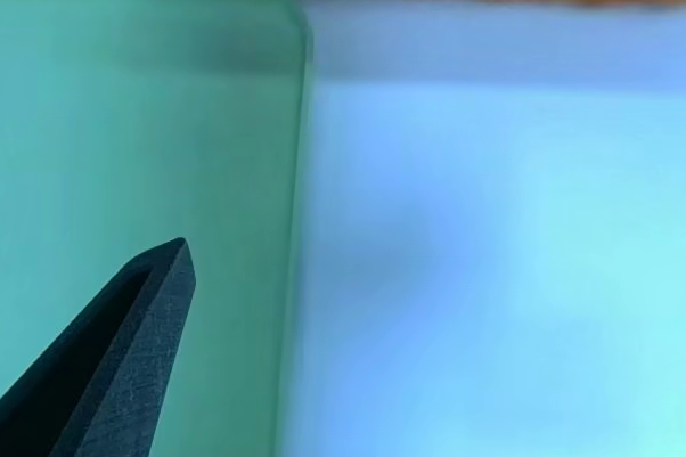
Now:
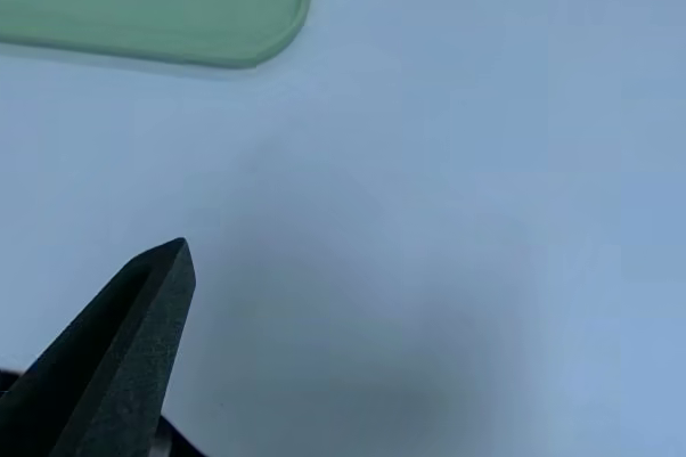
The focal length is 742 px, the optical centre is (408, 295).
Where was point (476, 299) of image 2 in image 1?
out of view
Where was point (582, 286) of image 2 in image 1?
out of view
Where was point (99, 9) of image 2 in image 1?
out of view
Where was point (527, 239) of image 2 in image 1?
out of view
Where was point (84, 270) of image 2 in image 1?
out of view
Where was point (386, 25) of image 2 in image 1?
out of view
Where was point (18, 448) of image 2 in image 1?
on the gripper
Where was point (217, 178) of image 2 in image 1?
out of view
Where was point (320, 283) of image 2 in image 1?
out of view
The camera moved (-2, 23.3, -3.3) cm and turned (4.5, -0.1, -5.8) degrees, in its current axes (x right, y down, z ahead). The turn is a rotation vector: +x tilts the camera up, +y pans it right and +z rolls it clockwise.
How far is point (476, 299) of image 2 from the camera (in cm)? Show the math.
Same point in image 1: out of view, so can't triangulate
Depth ~ 30.1 cm
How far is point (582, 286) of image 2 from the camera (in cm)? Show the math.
Same point in image 1: out of view, so can't triangulate
Depth ~ 30.2 cm
